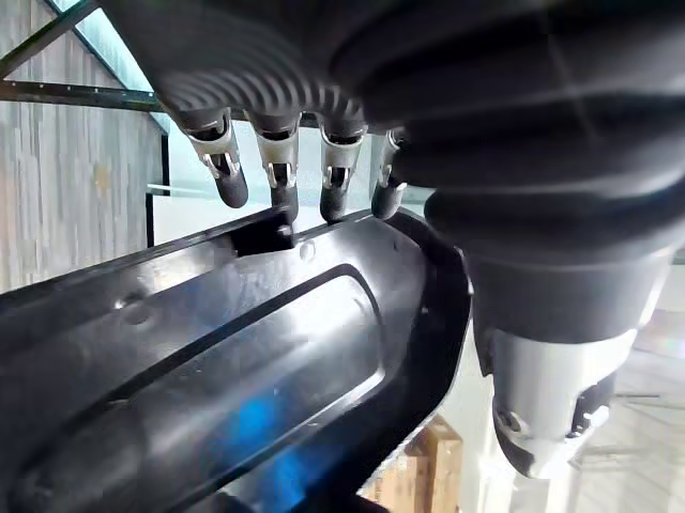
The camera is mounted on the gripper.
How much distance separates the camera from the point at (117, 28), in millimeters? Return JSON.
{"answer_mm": 71}
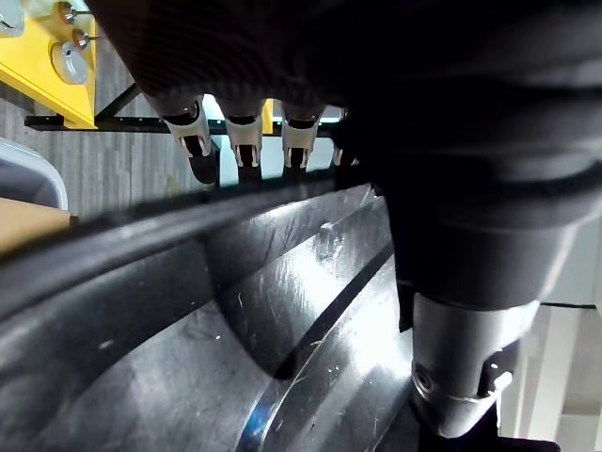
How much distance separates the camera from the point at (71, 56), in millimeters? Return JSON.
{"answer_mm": 733}
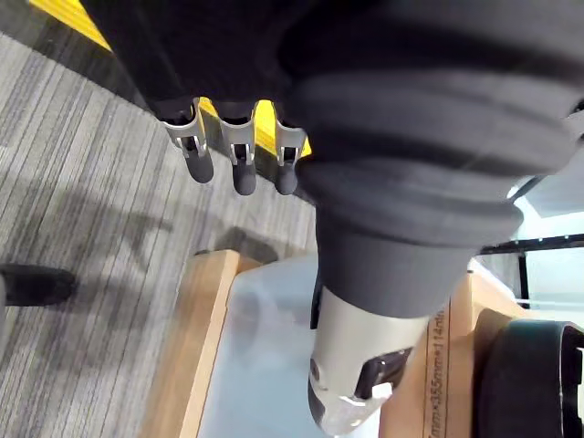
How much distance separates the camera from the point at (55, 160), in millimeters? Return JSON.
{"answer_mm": 482}
